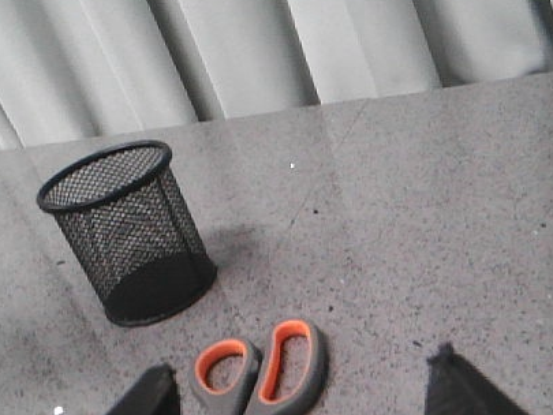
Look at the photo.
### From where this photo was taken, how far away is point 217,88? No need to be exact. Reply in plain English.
The depth is 0.75 m.

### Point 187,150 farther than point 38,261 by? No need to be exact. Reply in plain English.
That's about 0.13 m.

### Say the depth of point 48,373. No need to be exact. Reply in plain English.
I'd say 0.44 m.

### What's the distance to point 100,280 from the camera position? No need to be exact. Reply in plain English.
Depth: 0.45 m.

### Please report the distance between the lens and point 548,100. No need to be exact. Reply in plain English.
Looks like 0.56 m.

